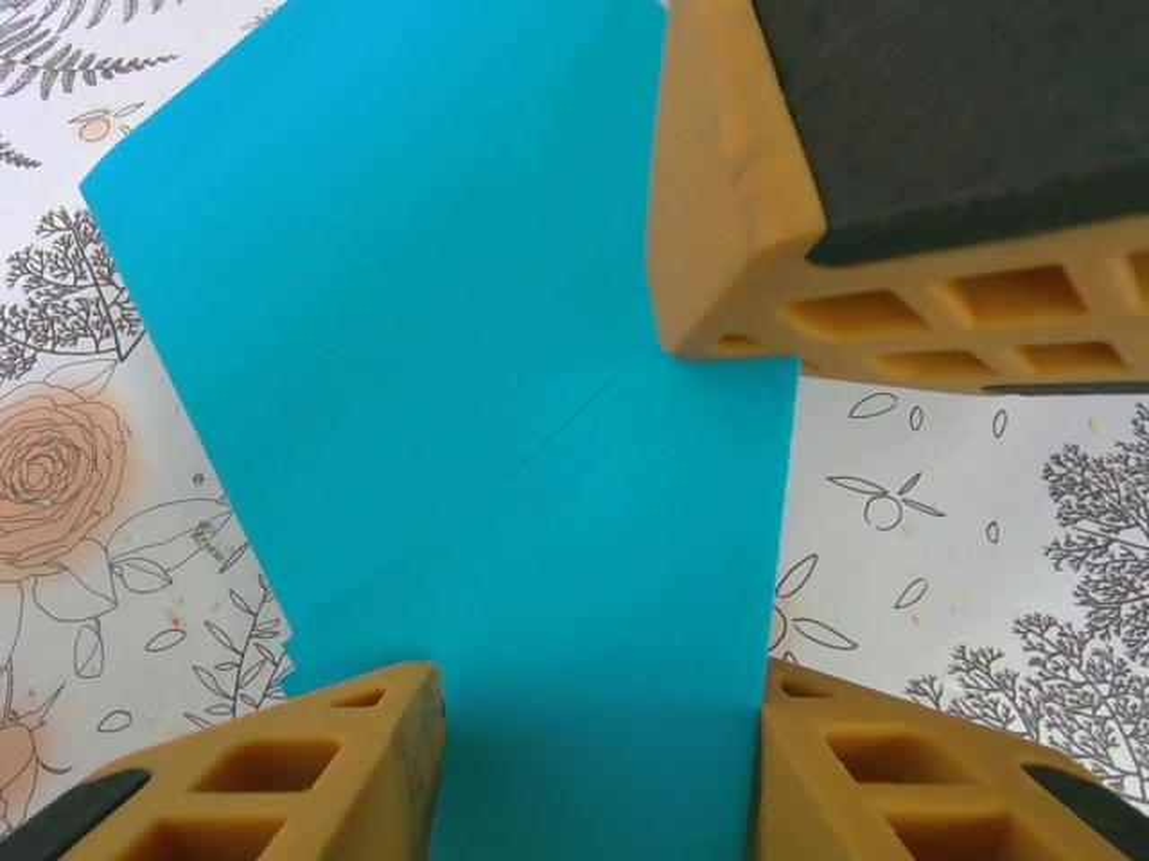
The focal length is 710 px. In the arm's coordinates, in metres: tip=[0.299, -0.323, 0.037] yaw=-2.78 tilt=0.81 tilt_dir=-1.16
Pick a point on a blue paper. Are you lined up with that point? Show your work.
Blue paper: pixel (476, 476)
Going straight down, the gripper lands at: (581, 693)
Error right in the picture ≈ -0.015 m
Error up in the picture ≈ 0.031 m
Picture right, in the arm's axes = (cos(yaw), sin(yaw)) = (cos(-2.78), sin(-2.78)) = (-0.935, -0.354)
Picture up, in the arm's axes = (-sin(yaw), cos(yaw)) = (0.354, -0.935)
Move = error right · picture right + error up · picture up = -0.015 · (-0.935, -0.354) + 0.031 · (0.354, -0.935) = (0.025, -0.024) m
New position = tip + move = (0.299, -0.323) + (0.025, -0.024) = (0.324, -0.347) m
Distance to move = √(0.025² + (-0.024)²) = 0.035 m
Lined up (within 0.02 m)? 0.035 ≥ 0.02, so no
